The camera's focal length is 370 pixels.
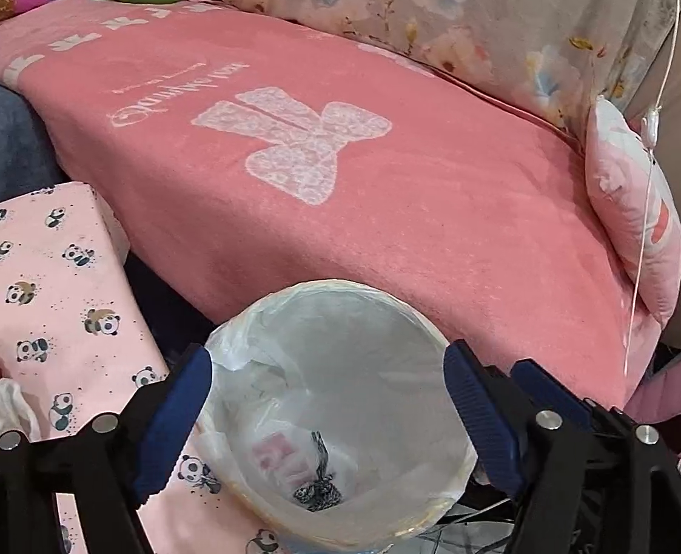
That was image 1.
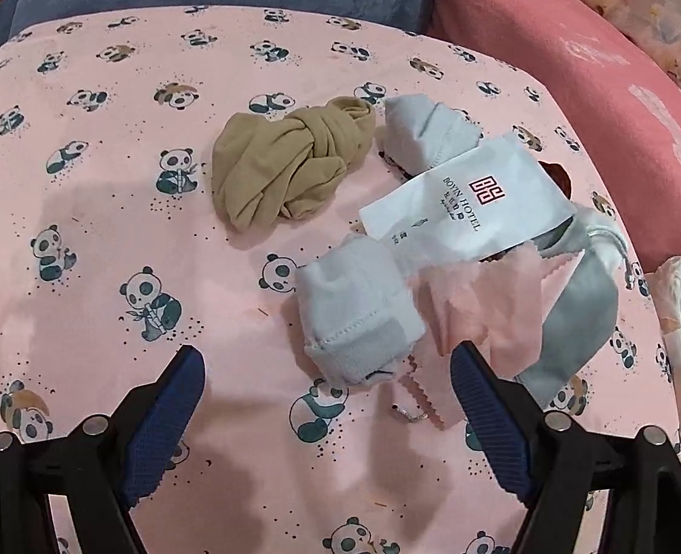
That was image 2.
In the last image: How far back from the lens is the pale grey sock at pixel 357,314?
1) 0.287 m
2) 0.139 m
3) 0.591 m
2
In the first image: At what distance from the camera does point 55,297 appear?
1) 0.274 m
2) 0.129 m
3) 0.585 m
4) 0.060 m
1
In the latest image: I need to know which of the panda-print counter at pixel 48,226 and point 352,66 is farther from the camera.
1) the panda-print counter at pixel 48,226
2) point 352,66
2
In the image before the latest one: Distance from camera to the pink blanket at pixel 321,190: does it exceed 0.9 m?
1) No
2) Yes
1
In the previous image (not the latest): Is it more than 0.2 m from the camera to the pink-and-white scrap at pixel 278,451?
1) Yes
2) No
1
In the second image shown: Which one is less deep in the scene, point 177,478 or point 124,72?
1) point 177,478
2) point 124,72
1
